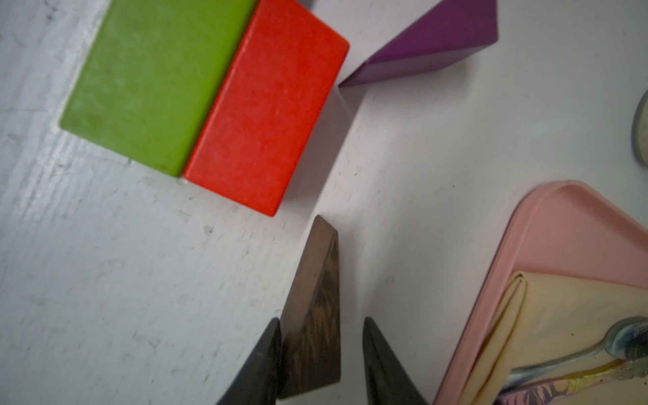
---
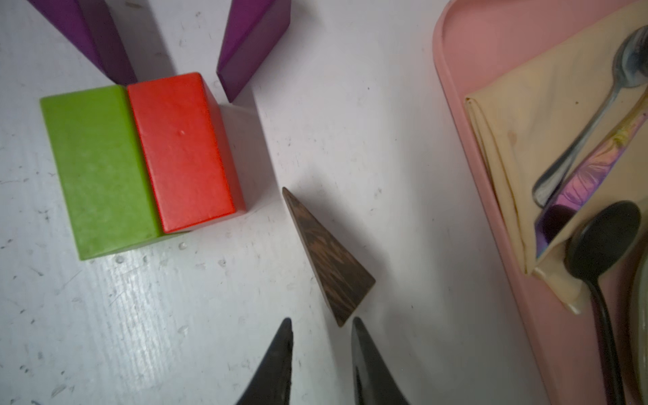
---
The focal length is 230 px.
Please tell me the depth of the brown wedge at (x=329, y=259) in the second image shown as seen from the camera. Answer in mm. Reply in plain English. Its depth is about 103 mm.
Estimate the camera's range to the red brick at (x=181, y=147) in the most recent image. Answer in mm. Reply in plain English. It's roughly 94 mm from the lens.
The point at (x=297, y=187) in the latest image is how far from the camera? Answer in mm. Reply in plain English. It's 131 mm away.
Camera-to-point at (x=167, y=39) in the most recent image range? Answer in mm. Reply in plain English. It's roughly 124 mm from the lens.
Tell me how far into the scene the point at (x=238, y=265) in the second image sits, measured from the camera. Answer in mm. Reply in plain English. Around 123 mm.
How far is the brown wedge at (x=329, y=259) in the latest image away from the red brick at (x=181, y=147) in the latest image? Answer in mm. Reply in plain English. Around 77 mm.
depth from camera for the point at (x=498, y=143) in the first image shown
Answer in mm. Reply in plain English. The point at (x=498, y=143) in the first image shown sits about 135 mm away.
